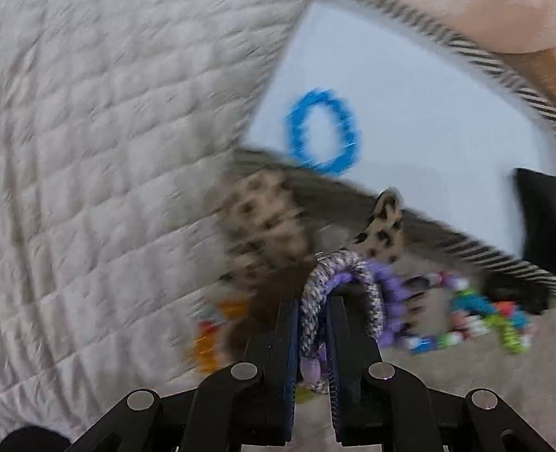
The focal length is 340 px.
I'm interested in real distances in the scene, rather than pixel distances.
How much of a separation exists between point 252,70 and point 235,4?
0.095 meters

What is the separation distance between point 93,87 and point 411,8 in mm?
293

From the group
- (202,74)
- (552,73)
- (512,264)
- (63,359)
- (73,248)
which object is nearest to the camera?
(63,359)

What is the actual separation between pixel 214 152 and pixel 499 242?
231mm

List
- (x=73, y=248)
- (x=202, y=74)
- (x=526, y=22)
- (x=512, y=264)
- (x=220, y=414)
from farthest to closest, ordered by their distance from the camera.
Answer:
(x=526, y=22) → (x=202, y=74) → (x=512, y=264) → (x=73, y=248) → (x=220, y=414)

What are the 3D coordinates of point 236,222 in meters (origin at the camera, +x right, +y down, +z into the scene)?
(-0.021, -0.002, 0.171)

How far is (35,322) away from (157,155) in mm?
124

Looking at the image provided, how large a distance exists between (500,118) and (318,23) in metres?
0.215

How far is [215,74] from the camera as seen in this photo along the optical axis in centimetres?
22.9

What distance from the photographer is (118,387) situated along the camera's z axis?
146 mm

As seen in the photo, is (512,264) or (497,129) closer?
(512,264)

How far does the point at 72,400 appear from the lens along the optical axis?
139mm

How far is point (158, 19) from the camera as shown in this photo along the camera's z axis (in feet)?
0.780

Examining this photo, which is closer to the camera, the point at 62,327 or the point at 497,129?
the point at 62,327

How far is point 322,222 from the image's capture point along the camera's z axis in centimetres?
20.5

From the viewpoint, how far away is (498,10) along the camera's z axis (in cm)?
28.1

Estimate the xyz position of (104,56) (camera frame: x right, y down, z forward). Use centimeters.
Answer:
(-13.9, -13.1, 21.4)

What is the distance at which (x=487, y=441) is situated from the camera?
4.8 cm

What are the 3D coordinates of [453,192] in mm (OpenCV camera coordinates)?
(136, -27, 236)

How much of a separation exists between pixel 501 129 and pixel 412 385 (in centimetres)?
32.6

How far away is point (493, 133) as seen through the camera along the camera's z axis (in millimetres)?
277

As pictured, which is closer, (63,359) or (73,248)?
(63,359)

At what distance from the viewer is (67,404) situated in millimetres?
137
